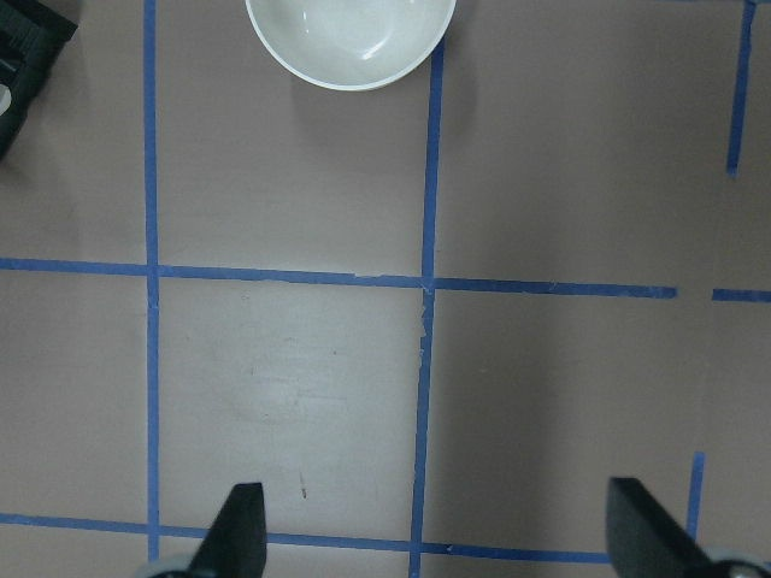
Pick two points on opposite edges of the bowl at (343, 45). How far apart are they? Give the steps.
Real span: about 12.8 cm
Edge pixels: (264, 45), (436, 45)
Span in pixels = 436 - 264 = 172 px
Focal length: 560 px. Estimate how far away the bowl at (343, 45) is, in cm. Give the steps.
Distance = focal length * real span / span in pixels = 560 * 12.8 / 172 = 41.7 cm
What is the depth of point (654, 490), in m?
0.496
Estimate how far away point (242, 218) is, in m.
0.478
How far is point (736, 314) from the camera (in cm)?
47.1
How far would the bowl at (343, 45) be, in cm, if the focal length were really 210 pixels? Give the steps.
Distance = focal length * real span / span in pixels = 210 * 12.8 / 172 = 15.6 cm
